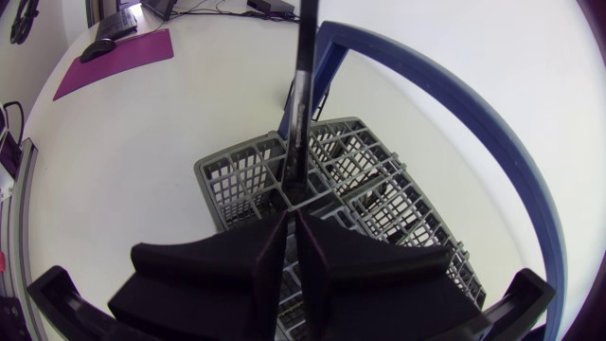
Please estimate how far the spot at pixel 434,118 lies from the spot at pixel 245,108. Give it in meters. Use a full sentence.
The segment joining the spot at pixel 434,118 and the spot at pixel 245,108 has a length of 0.490 m.
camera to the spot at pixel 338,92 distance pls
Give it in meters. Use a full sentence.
The estimated depth of the spot at pixel 338,92 from the camera is 0.447 m.
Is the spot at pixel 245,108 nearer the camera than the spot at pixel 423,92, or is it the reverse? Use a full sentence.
Measured from the camera, the closer of the spot at pixel 245,108 and the spot at pixel 423,92 is the spot at pixel 245,108.
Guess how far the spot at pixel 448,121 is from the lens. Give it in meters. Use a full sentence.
In this image, the depth of the spot at pixel 448,121 is roughly 0.461 m.
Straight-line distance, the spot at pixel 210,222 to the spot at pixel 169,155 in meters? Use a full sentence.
The distance separating the spot at pixel 210,222 and the spot at pixel 169,155 is roughly 0.111 m.
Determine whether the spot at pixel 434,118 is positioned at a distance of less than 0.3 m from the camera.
nope
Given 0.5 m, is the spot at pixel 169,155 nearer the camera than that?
yep
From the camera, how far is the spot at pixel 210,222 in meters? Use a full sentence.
The camera's distance to the spot at pixel 210,222 comes out to 0.218 m.
